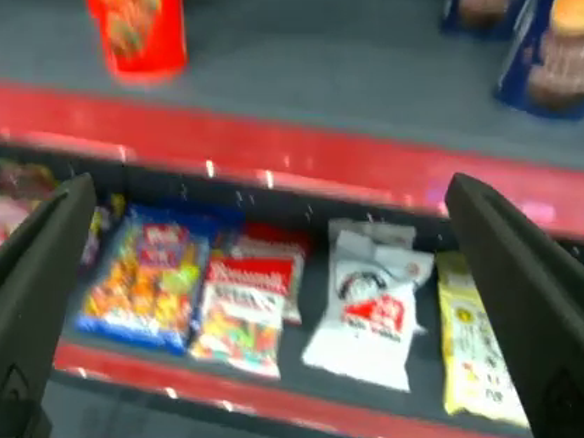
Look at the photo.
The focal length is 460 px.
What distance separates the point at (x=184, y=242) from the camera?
73.8cm, roughly.
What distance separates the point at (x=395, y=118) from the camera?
32.7cm, roughly.
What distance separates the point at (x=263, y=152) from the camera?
32.0cm, roughly.
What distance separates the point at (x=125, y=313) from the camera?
65.0cm, roughly.
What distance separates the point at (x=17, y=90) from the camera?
32.3cm, roughly.
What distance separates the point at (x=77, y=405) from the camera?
96.3cm, roughly.
